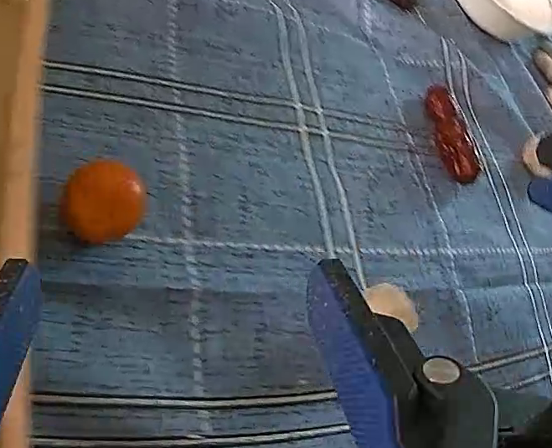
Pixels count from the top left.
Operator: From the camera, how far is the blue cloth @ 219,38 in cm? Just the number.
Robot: 28.0
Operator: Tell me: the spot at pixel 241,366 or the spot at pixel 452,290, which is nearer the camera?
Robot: spot at pixel 241,366
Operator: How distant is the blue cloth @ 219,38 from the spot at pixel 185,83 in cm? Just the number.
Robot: 4.6
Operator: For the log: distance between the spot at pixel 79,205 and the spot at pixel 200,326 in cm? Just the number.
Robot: 6.6
